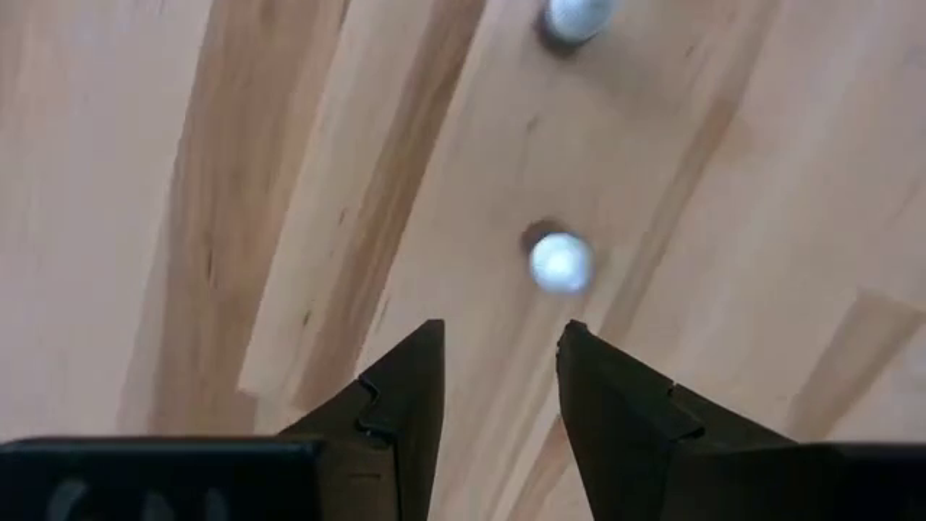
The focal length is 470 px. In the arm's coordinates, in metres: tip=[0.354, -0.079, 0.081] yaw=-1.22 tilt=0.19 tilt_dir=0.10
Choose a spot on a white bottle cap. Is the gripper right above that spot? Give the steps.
White bottle cap: pixel (559, 261)
Going straight down, the gripper lands at: (484, 281)
Offset right in the picture ~ 0.019 m
Offset up in the picture ~ 0.014 m
Picture right, in the arm's axes = (cos(yaw), sin(yaw)) = (cos(-1.22), sin(-1.22)) = (0.344, -0.939)
Picture up, in the arm's axes = (-sin(yaw), cos(yaw)) = (0.939, 0.344)
Move = offset right * picture right + offset up * picture up = 0.019 * (0.344, -0.939) + 0.014 * (0.939, 0.344) = (0.020, -0.013) m
New position = tip + move = (0.354, -0.079) + (0.020, -0.013) = (0.374, -0.092) m
Distance to move = sqrt(0.020**2 + (-0.013)**2) = 0.024 m
Lined up (within 0.02 m)? 0.024 >= 0.02, so no
